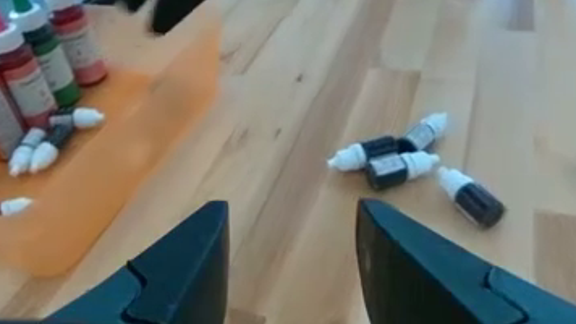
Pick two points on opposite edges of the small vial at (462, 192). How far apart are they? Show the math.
Physical size ≈ 4.9 cm
Edge pixels: (436, 170), (497, 221)
Size in the image = √((497 − 436)² + (221 − 170)²) = 80 px
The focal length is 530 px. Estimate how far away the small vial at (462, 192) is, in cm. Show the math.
Distance from the camera = focal length × physical size / size in the image = 530 × 4.9 / 80 = 32.5 cm
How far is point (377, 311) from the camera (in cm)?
9.1
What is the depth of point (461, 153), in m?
0.364
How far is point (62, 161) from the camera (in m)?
0.427
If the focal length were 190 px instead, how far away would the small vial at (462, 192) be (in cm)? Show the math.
Distance from the camera = focal length × physical size / size in the image = 190 × 4.9 / 80 = 11.6 cm
